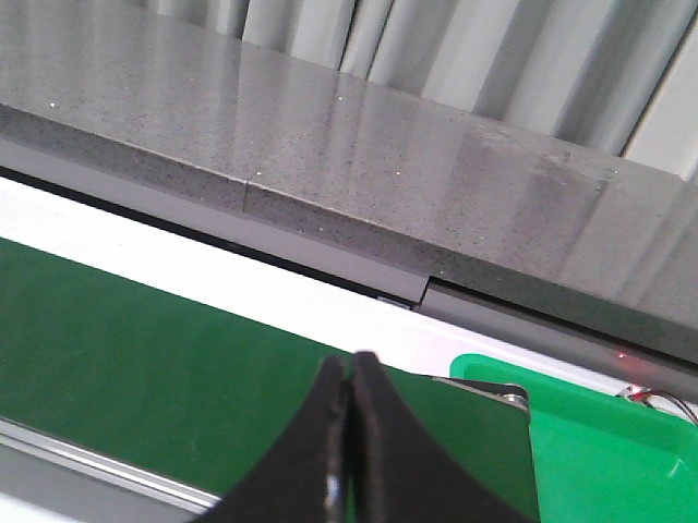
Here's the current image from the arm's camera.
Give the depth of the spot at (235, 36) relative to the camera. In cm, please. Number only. 109.1
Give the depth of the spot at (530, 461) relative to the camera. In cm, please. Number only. 37.8
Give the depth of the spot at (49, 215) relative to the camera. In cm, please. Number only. 61.2
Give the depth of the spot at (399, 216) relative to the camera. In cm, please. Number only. 59.3
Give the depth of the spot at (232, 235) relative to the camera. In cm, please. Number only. 61.5
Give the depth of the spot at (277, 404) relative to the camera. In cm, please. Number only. 36.8
